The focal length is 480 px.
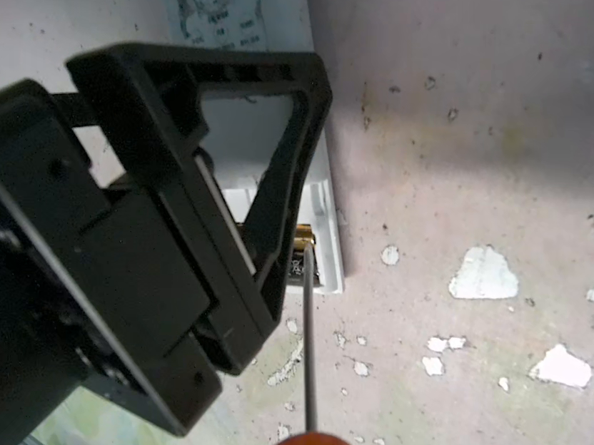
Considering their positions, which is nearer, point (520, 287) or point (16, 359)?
point (16, 359)

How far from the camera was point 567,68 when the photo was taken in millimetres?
127

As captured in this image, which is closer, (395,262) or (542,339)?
(542,339)

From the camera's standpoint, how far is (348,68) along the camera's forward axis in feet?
0.53

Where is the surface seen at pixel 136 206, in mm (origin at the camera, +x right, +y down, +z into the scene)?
(-29, -2, 90)

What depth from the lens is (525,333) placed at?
0.15 m

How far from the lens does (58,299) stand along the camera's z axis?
92 millimetres

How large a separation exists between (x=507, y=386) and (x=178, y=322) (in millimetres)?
115

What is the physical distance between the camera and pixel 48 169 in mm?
81

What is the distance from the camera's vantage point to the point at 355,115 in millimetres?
164

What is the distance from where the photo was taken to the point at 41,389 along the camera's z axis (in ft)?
0.33

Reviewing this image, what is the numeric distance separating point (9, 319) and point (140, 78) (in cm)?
5.1

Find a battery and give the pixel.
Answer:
(305, 235)

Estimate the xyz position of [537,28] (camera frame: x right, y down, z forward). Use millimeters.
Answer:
(62, -45, 129)

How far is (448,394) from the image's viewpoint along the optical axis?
0.17m

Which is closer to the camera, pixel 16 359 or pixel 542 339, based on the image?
pixel 16 359

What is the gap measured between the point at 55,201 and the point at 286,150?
7.4 cm

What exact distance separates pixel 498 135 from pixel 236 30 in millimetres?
91
